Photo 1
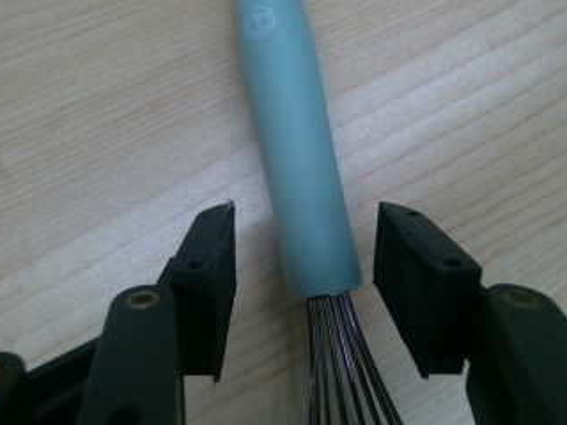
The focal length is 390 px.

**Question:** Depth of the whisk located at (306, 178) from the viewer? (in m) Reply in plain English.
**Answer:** Depth: 0.108 metres.

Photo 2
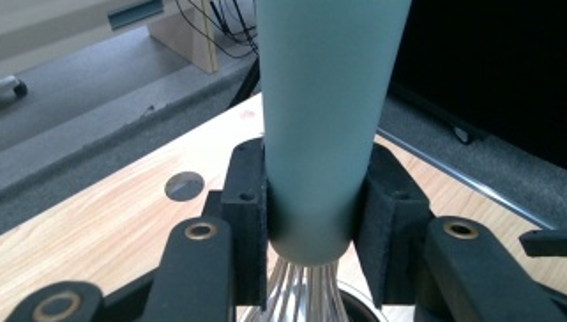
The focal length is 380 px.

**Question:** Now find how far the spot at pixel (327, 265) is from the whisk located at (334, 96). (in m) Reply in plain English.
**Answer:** 0.051 metres or so.

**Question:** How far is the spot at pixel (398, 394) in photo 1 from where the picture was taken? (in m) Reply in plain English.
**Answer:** Maybe 0.129 metres.

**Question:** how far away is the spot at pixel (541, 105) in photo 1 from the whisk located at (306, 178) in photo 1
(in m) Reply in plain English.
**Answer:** Just about 0.093 metres.

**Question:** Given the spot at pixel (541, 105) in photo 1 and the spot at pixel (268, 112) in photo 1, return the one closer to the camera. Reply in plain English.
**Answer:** the spot at pixel (268, 112) in photo 1

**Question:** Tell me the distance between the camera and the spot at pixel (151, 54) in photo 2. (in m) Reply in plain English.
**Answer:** It's 1.812 metres away.

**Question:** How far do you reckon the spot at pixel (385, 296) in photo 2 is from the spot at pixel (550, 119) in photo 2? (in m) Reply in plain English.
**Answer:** ~1.270 metres

